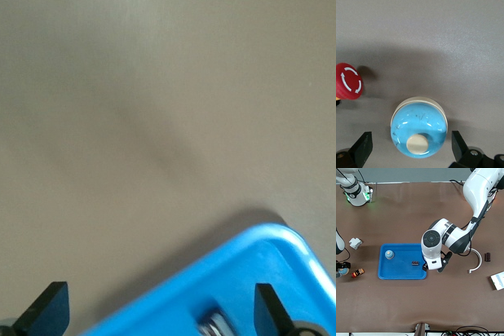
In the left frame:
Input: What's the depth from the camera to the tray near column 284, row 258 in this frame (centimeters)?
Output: About 29.7 cm.
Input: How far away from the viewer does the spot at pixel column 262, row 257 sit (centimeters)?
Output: 30.0 cm from the camera.
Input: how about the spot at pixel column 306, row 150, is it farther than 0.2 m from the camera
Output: Yes
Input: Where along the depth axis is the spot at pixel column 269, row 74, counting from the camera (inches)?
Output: The camera is 11.3 in from the spot at pixel column 269, row 74.
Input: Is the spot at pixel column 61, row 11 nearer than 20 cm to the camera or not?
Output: No
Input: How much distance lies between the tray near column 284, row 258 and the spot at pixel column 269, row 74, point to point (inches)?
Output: I get 6.8 in.
